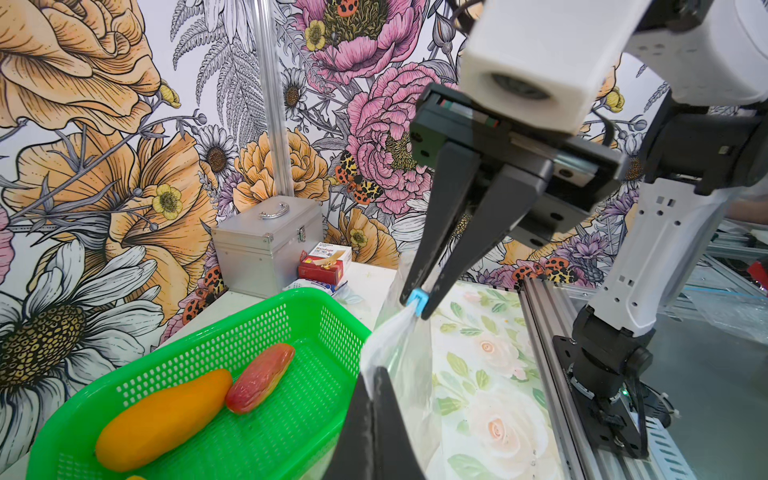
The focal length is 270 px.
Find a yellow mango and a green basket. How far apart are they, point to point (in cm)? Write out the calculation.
Yellow mango: pixel (169, 415), depth ≈ 35.7 cm
Green basket: pixel (270, 444), depth ≈ 38.5 cm
Difference in the image plane ≈ 13.5 cm
Depth difference = 38.5 - 35.7 = 2.8 cm
Straight-line distance = sqrt(difference in the image plane^2 + depth difference^2) = sqrt(13.5^2 + 2.8^2) = 13.8 cm
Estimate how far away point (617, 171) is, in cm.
11.8
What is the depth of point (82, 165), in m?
0.40
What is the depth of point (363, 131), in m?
0.73
